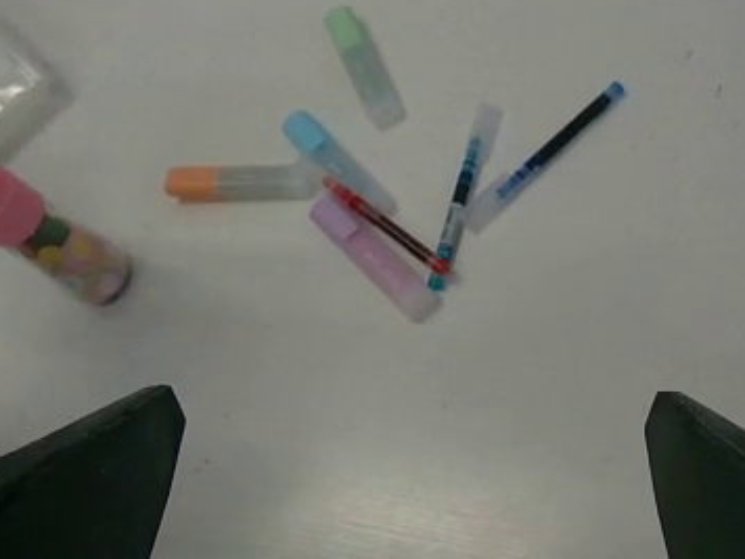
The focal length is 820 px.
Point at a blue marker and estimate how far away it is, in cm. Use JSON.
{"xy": [503, 191], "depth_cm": 53.5}
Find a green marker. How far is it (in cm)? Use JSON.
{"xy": [360, 55], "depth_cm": 62.6}
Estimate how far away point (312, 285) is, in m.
0.551
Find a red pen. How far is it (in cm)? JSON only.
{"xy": [335, 187], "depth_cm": 56.4}
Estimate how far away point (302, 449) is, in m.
0.502
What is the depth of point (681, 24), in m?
0.556
